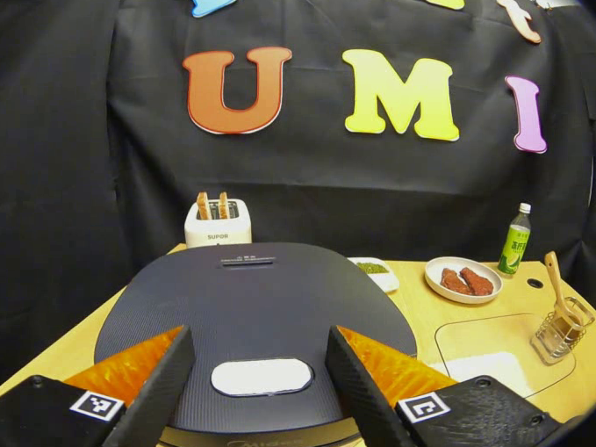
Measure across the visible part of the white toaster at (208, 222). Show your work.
Physical size ≈ 12.1 cm
Edges: (185, 224), (250, 219)
Size in the image = √((250 - 185)² + (224 - 219)²) = 65 px
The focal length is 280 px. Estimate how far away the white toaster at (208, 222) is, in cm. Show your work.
Distance from the camera = focal length × physical size / size in the image = 280 × 12.1 / 65 = 52.1 cm
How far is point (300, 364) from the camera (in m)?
0.13
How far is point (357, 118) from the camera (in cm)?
64.3
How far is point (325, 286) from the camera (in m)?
0.21
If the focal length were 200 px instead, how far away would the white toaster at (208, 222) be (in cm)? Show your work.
Distance from the camera = focal length × physical size / size in the image = 200 × 12.1 / 65 = 37.2 cm
